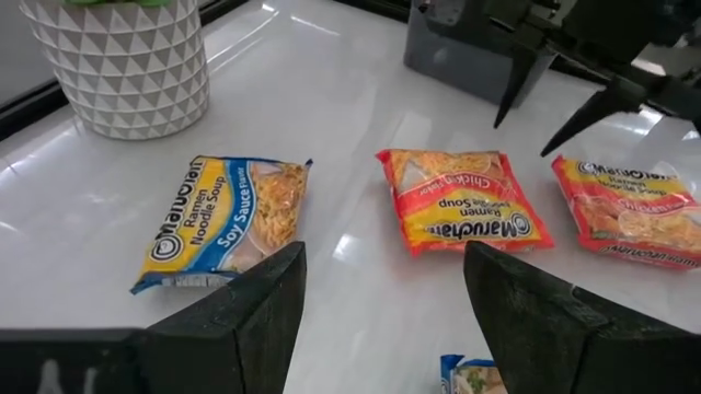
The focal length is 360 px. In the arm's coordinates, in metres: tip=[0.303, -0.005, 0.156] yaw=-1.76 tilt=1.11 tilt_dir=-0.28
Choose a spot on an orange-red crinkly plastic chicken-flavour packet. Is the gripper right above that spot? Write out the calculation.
Orange-red crinkly plastic chicken-flavour packet: pixel (633, 207)
Spot straight below the gripper: below the image
Error right in the image ≈ 0.282 m
Error up in the image ≈ 0.164 m
Image right, in the arm's axes = (cos(yaw), sin(yaw)) = (cos(-1.76), sin(-1.76)) = (-0.188, -0.982)
Image up, in the arm's axes = (-sin(yaw), cos(yaw)) = (0.982, -0.188)
Move = error right × image right + error up × image up = 0.282 × (-0.188, -0.982) + 0.164 × (0.982, -0.188) = (0.108, -0.308) m
Goal = tip + move = (0.303, -0.005) + (0.108, -0.308) = (0.411, -0.313) m
Distance to move = √(0.108² + (-0.308)²) = 0.326 m
Lined up (within 0.02 m)? 0.326 ≥ 0.02, so no
